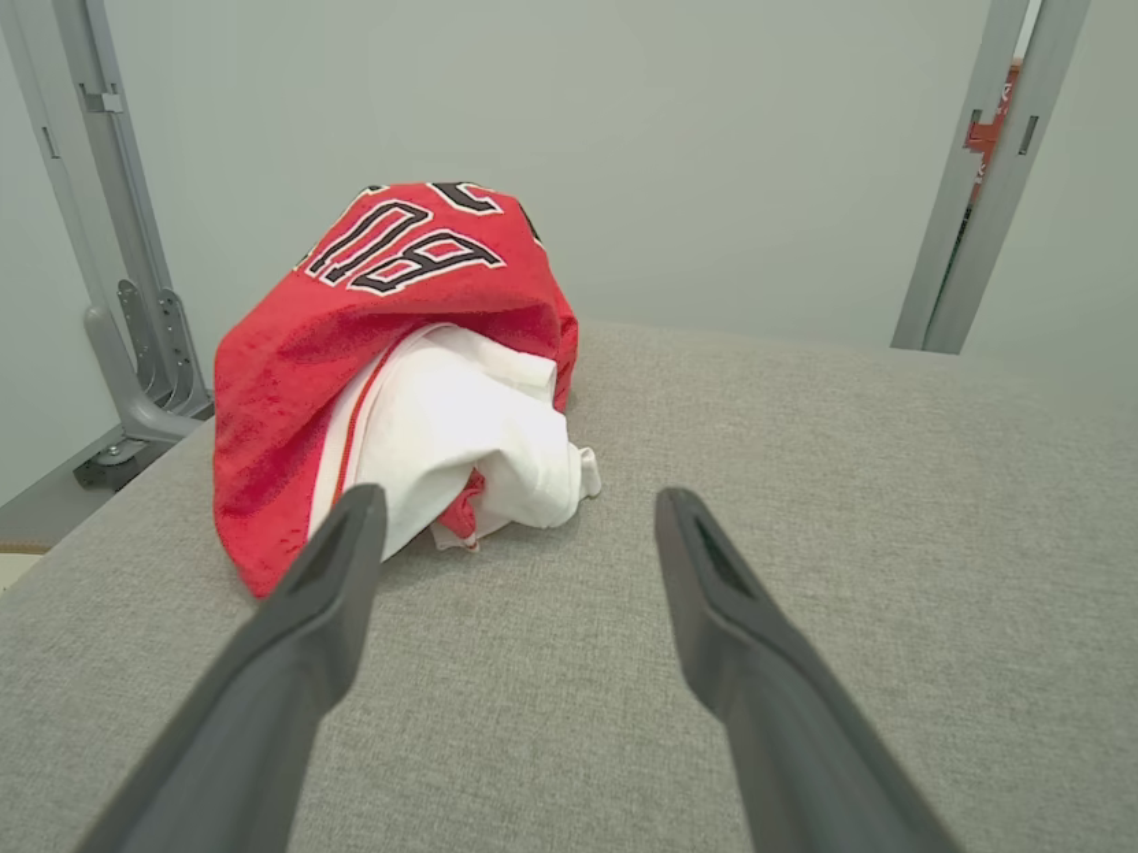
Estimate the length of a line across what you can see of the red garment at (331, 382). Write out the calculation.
Physical size ≈ 17.8 cm
Edges: (215, 454), (543, 252)
Size in pixels = √((543 - 215)² + (454 - 252)²) = 385 px
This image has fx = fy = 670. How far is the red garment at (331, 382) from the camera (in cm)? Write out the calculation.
Depth = focal length · physical size / size in pixels = 670 · 17.8 / 385 = 31.0 cm
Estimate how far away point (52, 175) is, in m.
0.780
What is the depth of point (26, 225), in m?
0.754
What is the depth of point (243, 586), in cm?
27.3
